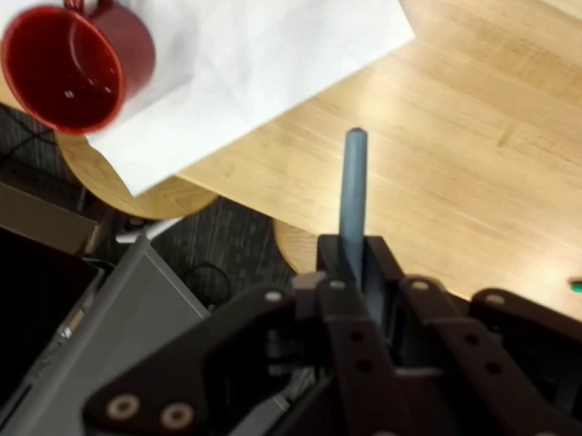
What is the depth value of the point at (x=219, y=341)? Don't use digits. ten centimetres
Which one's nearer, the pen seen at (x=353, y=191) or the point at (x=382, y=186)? the pen seen at (x=353, y=191)
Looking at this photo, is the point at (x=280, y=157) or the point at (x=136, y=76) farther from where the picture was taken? the point at (x=280, y=157)
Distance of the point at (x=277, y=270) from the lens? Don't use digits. one hundred sixty-five centimetres
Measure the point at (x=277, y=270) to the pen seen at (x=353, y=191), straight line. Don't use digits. one hundred fifty centimetres
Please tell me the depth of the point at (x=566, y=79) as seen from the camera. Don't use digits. thirty-five centimetres
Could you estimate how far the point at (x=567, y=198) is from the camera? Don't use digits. forty-one centimetres
